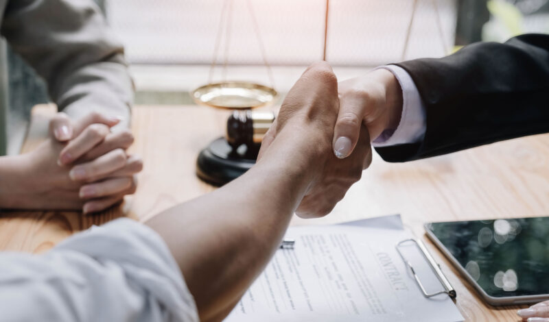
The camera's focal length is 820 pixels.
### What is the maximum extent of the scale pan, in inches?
4.3 in

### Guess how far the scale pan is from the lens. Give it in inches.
42.1 in

